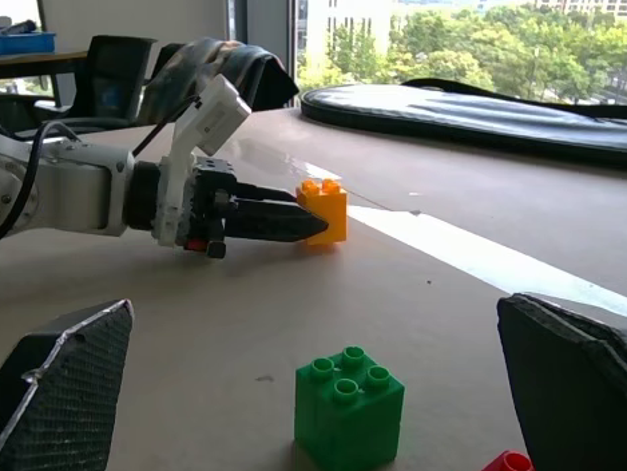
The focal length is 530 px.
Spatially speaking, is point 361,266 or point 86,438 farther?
point 361,266

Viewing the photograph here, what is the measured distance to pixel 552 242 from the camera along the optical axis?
1.384 ft

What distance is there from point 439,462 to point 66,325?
18.3cm

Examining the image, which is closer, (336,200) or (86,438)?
(86,438)

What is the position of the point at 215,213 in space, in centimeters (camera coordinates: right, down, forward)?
(-6.5, -1.5, 35.0)

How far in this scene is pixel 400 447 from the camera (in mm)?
223

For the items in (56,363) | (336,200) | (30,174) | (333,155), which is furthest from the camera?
(333,155)

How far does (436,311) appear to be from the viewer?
0.324 meters

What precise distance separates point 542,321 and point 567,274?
31.9cm

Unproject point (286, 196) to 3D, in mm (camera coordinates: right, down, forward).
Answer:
(-20, -29, 393)

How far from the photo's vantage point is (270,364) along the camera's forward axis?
26.8 centimetres

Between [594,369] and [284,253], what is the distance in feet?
1.054

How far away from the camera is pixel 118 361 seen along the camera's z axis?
9.1cm

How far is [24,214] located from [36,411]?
11.54 inches

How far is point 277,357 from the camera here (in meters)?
0.274

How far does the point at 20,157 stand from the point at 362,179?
1.079ft

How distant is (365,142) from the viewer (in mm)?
693

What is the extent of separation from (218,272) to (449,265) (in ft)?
0.532

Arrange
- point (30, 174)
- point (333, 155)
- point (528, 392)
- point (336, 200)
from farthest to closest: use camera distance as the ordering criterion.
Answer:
point (333, 155), point (336, 200), point (30, 174), point (528, 392)

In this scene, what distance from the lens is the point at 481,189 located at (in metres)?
0.532

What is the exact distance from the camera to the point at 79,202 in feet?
1.088

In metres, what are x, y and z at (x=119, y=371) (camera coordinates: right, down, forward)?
(-0.035, 0.024, 0.092)

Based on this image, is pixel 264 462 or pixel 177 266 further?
pixel 177 266
